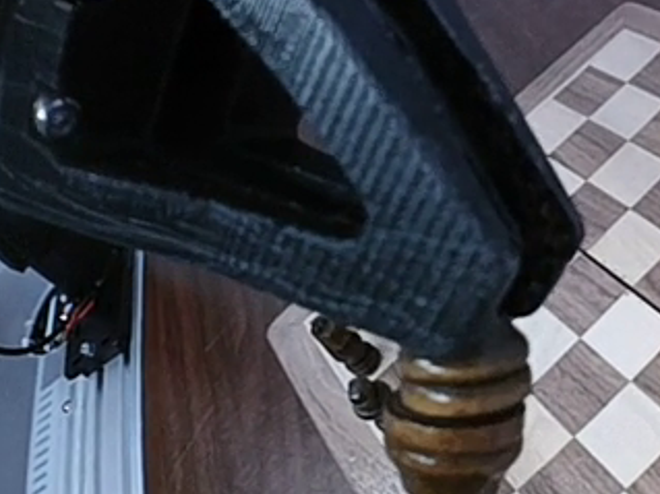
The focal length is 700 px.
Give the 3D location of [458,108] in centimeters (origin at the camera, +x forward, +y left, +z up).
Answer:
(8.1, -1.5, 1.6)

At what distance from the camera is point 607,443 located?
236 mm

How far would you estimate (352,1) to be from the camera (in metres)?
0.071

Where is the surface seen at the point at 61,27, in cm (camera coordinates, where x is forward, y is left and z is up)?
(8.3, 3.5, 2.7)

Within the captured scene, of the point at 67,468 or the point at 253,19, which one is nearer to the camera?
the point at 253,19

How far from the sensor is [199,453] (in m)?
0.399

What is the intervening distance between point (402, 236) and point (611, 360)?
215 mm

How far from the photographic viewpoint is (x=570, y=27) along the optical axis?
1.403 ft

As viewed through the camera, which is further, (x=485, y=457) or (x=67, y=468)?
(x=67, y=468)

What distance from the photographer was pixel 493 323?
0.247 feet

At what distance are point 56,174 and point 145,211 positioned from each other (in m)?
0.016

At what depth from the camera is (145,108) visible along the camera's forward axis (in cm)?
9.7

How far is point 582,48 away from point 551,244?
1.099ft

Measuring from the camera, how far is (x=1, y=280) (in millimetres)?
749

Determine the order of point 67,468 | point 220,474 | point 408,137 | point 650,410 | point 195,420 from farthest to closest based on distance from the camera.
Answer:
point 67,468 → point 195,420 → point 220,474 → point 650,410 → point 408,137

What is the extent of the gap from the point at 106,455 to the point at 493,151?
0.436m

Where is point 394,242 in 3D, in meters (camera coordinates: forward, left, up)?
(0.069, -0.006, 0.000)

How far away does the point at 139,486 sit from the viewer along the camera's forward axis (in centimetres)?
41.1

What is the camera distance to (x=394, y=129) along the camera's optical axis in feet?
0.219

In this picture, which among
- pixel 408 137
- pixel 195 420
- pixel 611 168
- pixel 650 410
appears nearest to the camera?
pixel 408 137

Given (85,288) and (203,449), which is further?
(85,288)

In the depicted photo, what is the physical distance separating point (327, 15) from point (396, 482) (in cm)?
24.8

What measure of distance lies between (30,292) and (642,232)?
1.940 ft
